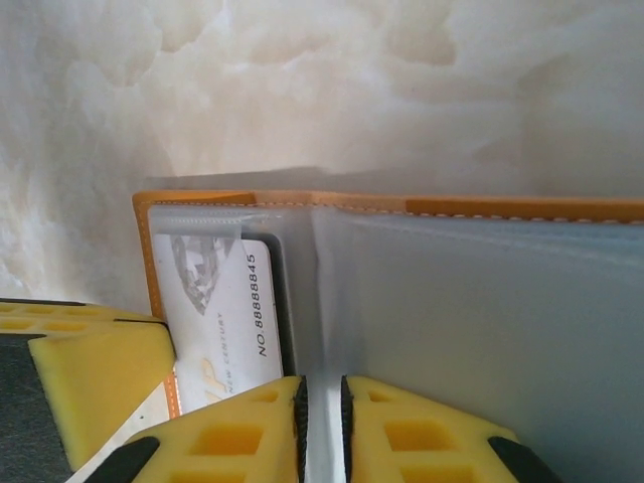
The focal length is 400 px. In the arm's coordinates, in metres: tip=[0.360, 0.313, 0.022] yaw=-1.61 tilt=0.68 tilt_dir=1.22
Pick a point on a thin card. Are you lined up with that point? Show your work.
Thin card: at (215, 281)
Spot straight below the gripper: (336, 386)
Error right in the image ≈ -0.035 m
Error up in the image ≈ 0.022 m
Image right, in the arm's axes = (cos(yaw), sin(yaw)) = (cos(-1.61), sin(-1.61)) = (-0.039, -0.999)
Image up, in the arm's axes = (-sin(yaw), cos(yaw)) = (0.999, -0.039)
Move = error right × image right + error up × image up = -0.035 × (-0.039, -0.999) + 0.022 × (0.999, -0.039) = (0.023, 0.034) m
Goal = tip + move = (0.360, 0.313) + (0.023, 0.034) = (0.383, 0.347) m
Distance to move = √(0.023² + 0.034²) = 0.041 m
Lined up (within 0.02 m)? 0.041 ≥ 0.02, so no
